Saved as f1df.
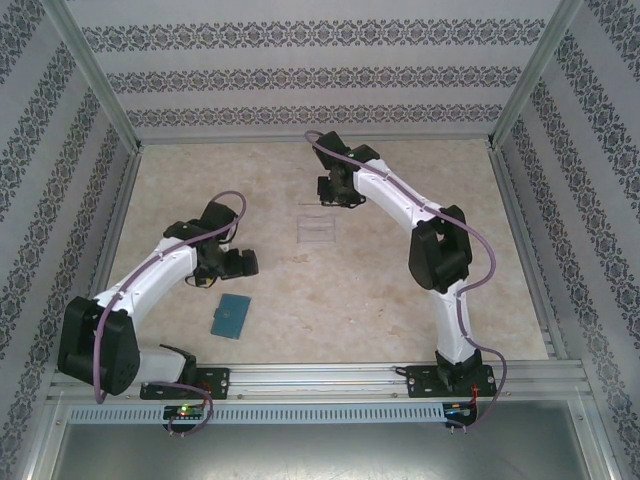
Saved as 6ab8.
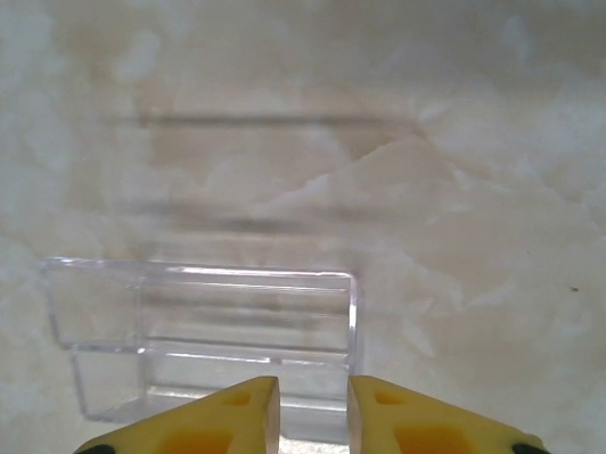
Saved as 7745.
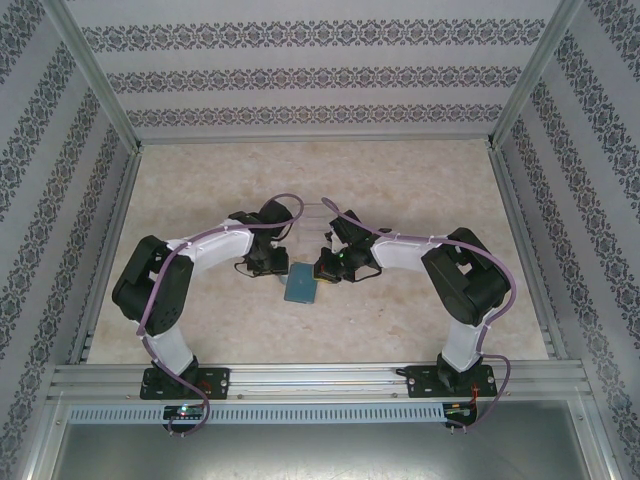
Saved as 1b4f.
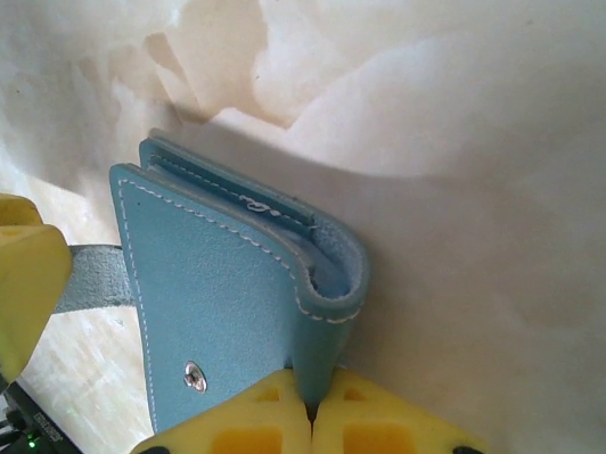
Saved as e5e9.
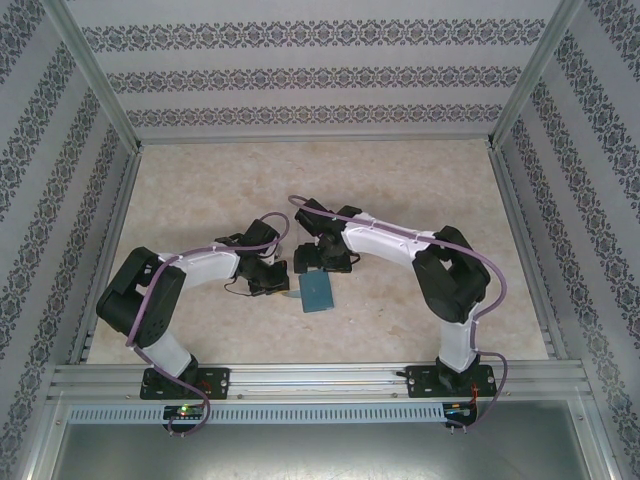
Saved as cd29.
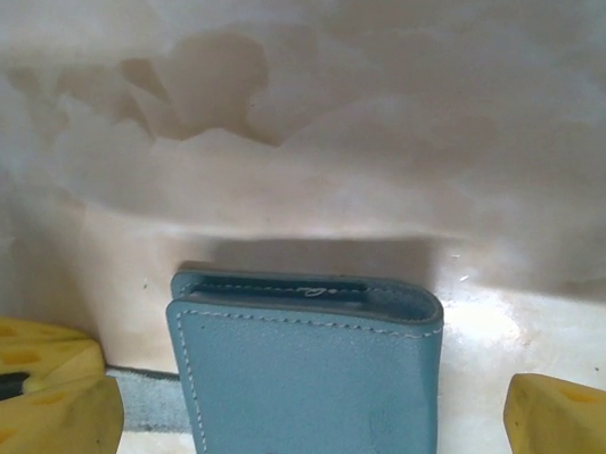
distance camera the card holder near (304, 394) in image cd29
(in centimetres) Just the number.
11.6
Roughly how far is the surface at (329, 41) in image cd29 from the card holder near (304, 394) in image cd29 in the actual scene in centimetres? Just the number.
8.8
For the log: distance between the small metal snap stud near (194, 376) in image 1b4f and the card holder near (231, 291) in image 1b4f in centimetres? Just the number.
3.8
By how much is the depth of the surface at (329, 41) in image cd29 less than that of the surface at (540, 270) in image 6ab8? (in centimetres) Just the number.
8.1
